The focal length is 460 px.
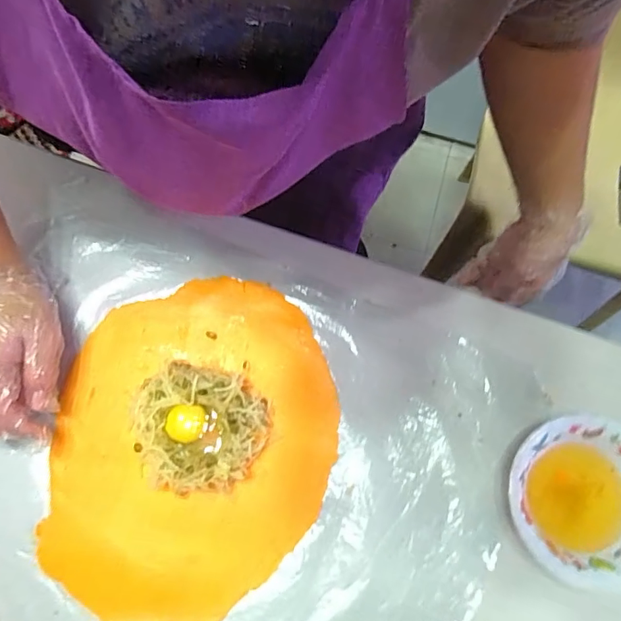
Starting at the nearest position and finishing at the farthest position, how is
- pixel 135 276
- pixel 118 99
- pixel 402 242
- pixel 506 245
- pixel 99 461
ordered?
pixel 118 99 < pixel 99 461 < pixel 135 276 < pixel 506 245 < pixel 402 242

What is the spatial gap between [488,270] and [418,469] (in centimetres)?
24.7

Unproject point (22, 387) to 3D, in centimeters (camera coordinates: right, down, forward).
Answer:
(-21.8, 5.9, 35.8)

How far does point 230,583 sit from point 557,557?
248 mm

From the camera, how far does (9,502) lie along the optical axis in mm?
376

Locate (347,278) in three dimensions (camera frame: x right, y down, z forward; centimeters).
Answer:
(3.4, -2.8, 41.7)

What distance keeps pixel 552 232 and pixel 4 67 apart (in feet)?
1.460

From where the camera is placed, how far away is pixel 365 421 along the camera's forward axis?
38.2 cm

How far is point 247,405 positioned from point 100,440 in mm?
127

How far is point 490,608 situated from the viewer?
334mm

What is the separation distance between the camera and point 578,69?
15.56 inches

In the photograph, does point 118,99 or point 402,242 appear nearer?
point 118,99

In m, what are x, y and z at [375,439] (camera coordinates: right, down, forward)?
(0.054, 0.107, 0.376)

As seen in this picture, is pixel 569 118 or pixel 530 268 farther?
pixel 530 268

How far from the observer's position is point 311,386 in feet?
1.297

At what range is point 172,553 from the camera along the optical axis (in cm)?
35.8

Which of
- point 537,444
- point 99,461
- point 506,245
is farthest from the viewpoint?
point 506,245

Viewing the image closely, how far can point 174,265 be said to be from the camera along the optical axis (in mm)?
429

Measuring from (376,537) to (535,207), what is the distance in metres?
0.347

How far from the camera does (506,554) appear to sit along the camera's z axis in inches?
13.56

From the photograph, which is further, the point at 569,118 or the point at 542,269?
the point at 542,269

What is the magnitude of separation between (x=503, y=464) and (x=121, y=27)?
381 mm

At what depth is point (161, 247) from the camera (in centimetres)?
43.4
